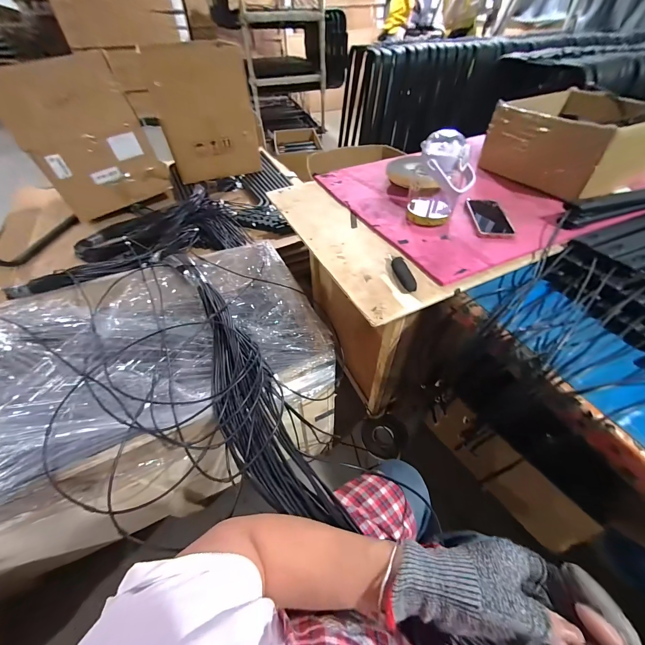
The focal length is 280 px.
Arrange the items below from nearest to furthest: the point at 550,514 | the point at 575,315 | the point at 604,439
the point at 604,439 < the point at 575,315 < the point at 550,514

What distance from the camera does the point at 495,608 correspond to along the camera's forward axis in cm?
21.4

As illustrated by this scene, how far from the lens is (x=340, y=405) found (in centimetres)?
119.6

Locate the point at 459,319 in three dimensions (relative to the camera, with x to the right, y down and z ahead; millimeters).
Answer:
(290, -7, 601)

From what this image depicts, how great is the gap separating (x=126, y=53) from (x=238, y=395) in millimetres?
1304

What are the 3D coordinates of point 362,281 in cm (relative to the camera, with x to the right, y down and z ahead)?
(8.0, -8.1, 56.4)

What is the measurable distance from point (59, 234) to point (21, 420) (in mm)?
912

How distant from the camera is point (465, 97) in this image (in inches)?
73.71

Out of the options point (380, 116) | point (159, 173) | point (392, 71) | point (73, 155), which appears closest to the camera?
point (73, 155)

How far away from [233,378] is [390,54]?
7.143 feet

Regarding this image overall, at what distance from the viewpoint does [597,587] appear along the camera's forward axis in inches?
9.31

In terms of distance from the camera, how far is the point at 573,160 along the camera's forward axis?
69.3 centimetres

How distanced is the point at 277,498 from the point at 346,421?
74.9cm

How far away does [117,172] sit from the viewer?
1143mm

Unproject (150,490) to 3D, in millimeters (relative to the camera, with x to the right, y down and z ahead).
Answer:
(-413, 405, 685)

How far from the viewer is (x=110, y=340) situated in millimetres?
681

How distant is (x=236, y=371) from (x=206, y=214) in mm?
769

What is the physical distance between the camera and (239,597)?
22.5 centimetres

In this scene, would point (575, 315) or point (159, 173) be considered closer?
point (575, 315)

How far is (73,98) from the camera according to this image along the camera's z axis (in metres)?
1.008

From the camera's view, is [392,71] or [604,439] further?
[392,71]

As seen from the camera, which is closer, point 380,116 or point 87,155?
point 87,155

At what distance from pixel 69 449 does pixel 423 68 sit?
2510mm
